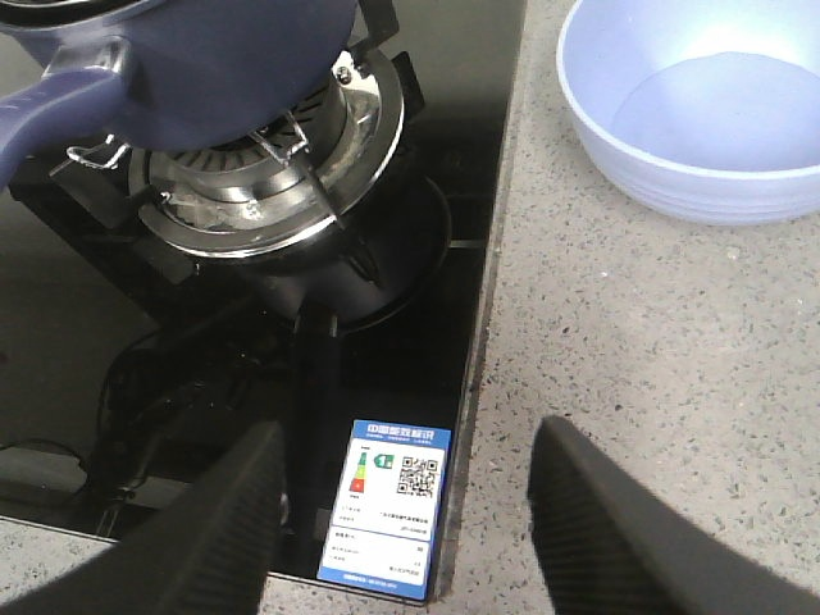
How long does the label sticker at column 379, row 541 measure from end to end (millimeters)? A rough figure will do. Around 67 millimetres
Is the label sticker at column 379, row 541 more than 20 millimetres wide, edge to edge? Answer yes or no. Yes
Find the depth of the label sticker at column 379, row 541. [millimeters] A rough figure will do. Around 259 millimetres
